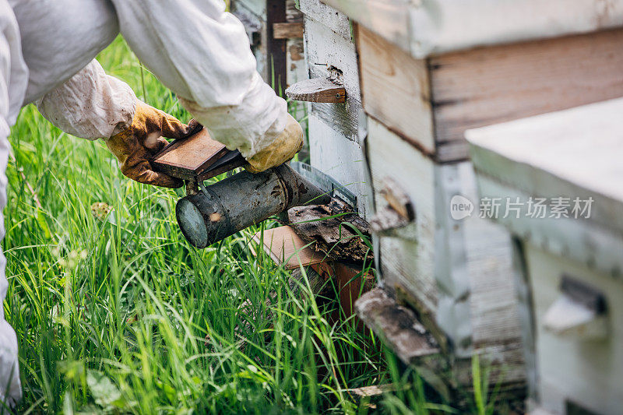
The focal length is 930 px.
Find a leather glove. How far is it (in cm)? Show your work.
Pixel: (147, 144)
Endpoints: (132, 179), (161, 111)
Size in pixels = sqrt((161 - 132)^2 + (179 - 111)^2) = 74 px
Physical size ≈ 11.0 cm
Depth = focal length * physical size / size in pixels = 930 * 11.0 / 74 = 138.2 cm
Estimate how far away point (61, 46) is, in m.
1.167
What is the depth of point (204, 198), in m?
1.328
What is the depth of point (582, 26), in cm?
98.2
